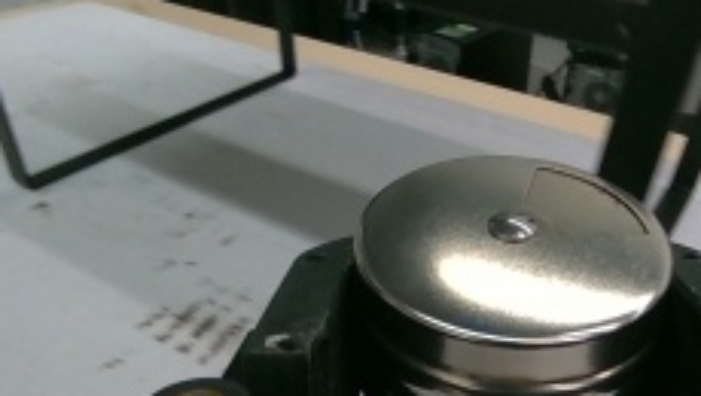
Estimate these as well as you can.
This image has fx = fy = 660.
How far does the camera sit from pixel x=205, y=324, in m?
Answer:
Around 0.274 metres
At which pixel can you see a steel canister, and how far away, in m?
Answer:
x=507, y=345, 0.065 metres
